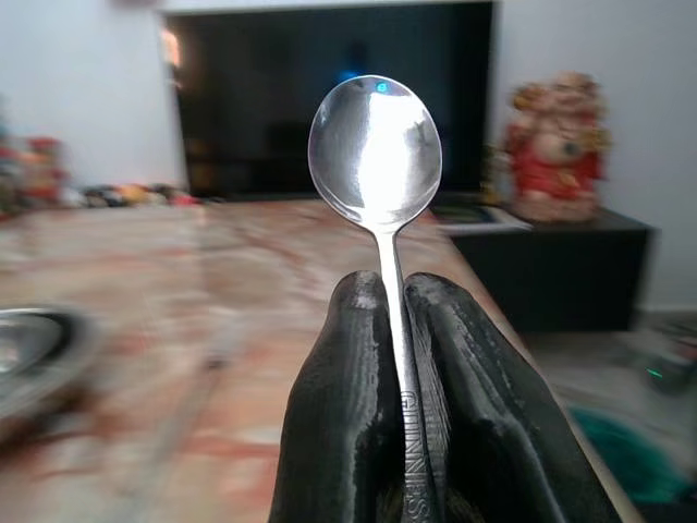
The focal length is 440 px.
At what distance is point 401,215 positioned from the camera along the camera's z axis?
0.123 metres

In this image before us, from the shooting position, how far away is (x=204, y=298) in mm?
466

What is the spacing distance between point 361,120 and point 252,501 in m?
0.193

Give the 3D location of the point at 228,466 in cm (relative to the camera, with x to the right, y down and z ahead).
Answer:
(-6.5, 11.5, 24.1)

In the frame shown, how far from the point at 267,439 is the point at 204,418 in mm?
48

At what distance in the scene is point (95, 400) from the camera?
0.980 feet

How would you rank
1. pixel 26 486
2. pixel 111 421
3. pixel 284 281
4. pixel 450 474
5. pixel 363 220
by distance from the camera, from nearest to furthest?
pixel 450 474, pixel 363 220, pixel 26 486, pixel 111 421, pixel 284 281

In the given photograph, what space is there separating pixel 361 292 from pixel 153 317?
39.2cm

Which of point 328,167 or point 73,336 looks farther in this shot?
point 73,336

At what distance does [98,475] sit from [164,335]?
0.163 meters

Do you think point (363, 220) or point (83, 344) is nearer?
point (363, 220)

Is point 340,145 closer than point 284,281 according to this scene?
Yes

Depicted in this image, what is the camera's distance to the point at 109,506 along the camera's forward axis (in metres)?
0.218

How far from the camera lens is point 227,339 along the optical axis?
0.379 meters

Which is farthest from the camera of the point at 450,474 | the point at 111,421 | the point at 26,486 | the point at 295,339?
the point at 295,339

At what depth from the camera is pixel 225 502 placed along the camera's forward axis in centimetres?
21.8

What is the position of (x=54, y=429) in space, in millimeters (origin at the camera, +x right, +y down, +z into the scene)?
(-181, 106, 271)

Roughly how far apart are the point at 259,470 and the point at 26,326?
0.680 feet

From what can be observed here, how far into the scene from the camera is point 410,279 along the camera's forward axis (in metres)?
0.097

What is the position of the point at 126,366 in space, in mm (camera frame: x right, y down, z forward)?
(-171, 85, 340)

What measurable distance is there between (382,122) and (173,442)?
0.229 m

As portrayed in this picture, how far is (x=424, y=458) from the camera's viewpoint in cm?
6.7

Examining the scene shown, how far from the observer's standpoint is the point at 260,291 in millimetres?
476
